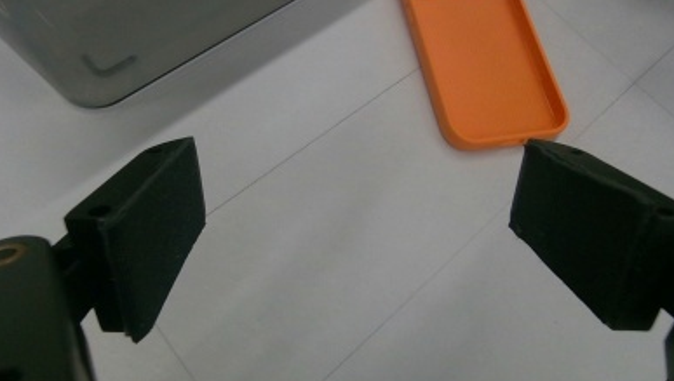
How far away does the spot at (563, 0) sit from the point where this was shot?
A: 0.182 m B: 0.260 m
B: 0.260 m

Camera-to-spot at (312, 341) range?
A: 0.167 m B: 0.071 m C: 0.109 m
A: 0.167 m

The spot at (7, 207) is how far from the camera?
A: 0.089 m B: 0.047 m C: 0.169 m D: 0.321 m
C: 0.169 m

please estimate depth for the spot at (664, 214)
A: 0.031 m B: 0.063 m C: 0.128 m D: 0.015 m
B: 0.063 m

